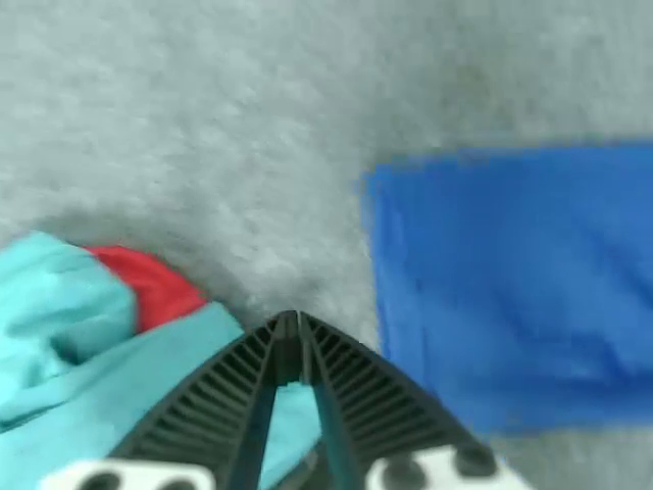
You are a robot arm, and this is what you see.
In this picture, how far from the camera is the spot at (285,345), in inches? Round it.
5 in.
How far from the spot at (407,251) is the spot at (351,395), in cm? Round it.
15 cm.
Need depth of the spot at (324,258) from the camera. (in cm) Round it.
24 cm.
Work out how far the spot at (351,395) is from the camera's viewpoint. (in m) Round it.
0.10 m.
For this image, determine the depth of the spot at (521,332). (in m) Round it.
0.23 m.
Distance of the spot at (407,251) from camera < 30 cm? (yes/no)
Yes.
